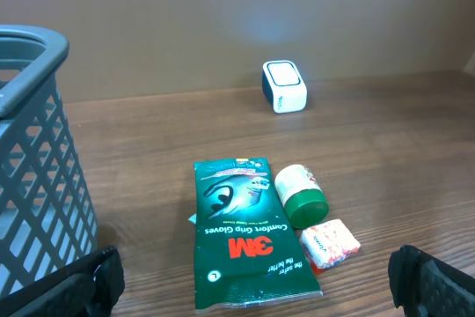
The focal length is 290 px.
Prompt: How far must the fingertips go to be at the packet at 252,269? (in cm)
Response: Roughly 26.1 centimeters.

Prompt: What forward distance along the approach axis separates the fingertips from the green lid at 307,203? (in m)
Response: Roughly 0.275 meters.

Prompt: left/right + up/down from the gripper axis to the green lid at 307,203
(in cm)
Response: Right 6.8 centimeters, down 16.9 centimeters.

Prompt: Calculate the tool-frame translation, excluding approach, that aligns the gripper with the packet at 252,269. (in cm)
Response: Left 0.9 centimeters, down 19.3 centimeters.

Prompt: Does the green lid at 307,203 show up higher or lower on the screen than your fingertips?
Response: Higher.

